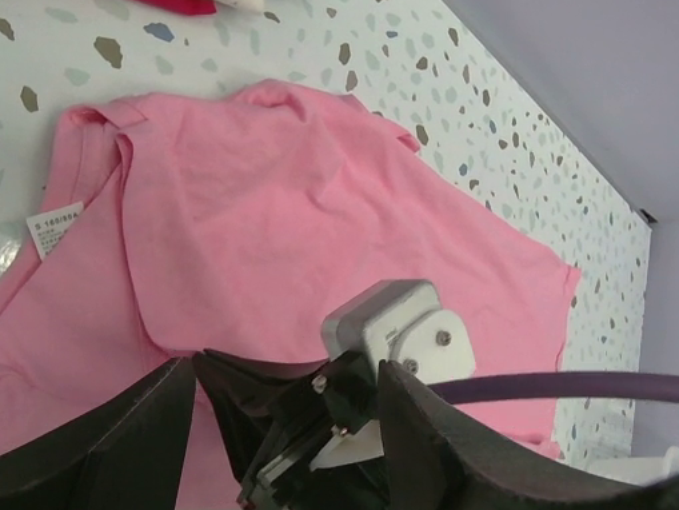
Operator: How far is the point at (38, 494) to the point at (20, 407)? Measure in mm.
Robot: approximately 250 mm
Operator: Let me check the distance from the point at (483, 293) to the point at (600, 127). Measure in mm.
Robot: approximately 339 mm
Operator: Could you estimate how far the point at (486, 470) is from the camera? Measure in mm.
Robot: approximately 71 mm
Operator: The point at (459, 498) — depth? Measure in mm.
Robot: approximately 70 mm
